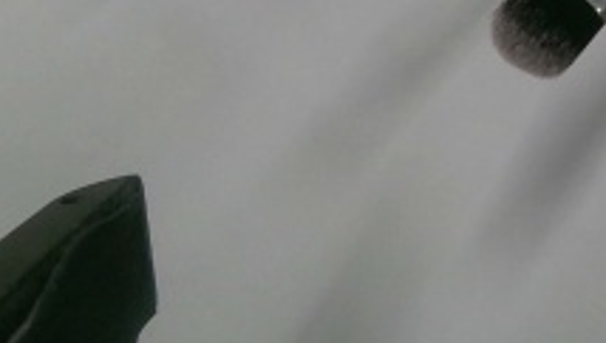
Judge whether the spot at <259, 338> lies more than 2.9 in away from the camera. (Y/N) Y
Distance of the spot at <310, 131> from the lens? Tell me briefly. Seen from the camera, the spot at <310, 131> lies at a depth of 19.7 cm.
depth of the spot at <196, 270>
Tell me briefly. The spot at <196, 270> has a depth from the camera of 17.6 cm.
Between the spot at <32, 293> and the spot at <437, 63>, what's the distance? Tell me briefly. Between the spot at <32, 293> and the spot at <437, 63>, the distance is 16.9 cm.
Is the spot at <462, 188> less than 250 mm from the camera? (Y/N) Y
